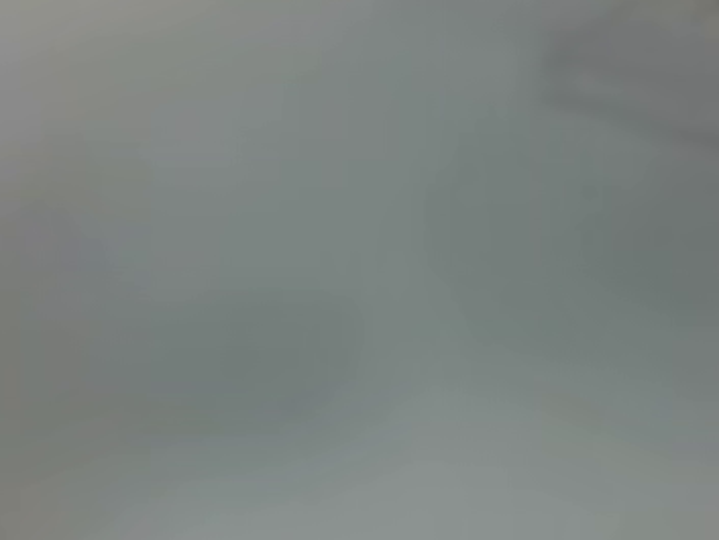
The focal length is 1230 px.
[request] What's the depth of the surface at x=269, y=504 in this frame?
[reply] About 15.0 inches.
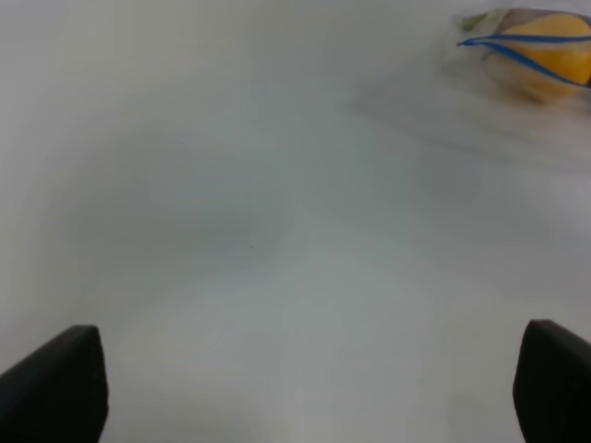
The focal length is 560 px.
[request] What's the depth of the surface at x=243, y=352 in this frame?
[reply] About 14.2 inches.
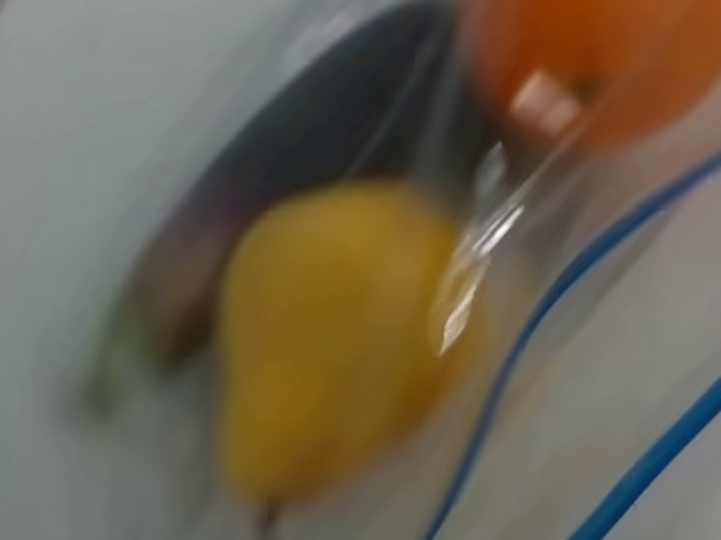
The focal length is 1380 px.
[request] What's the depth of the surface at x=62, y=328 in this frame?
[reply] About 17.8 inches.
